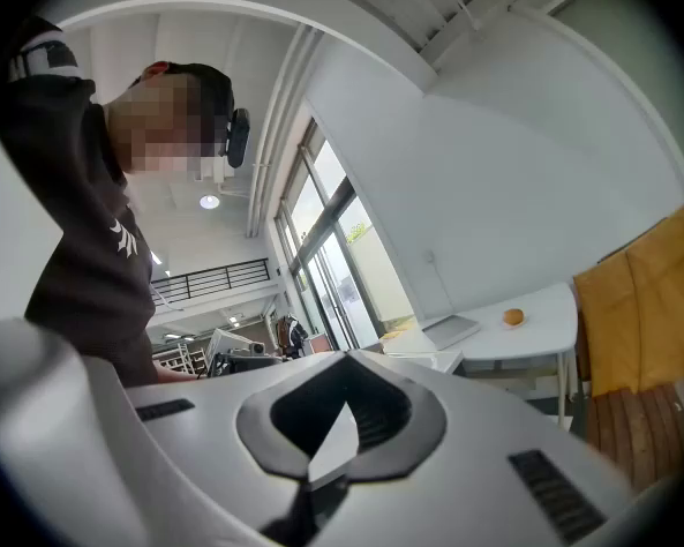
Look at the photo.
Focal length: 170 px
**Quick one: depth of point (385,193)?**
5 feet

**Need to know the nearer one: point (442,326) or point (217,218).**
point (442,326)

**Please report how much more distance separates the camera from point (194,227) than from point (226,171).**
4 feet

**Point (324,212) is it farther from camera than point (265,184)?**
no

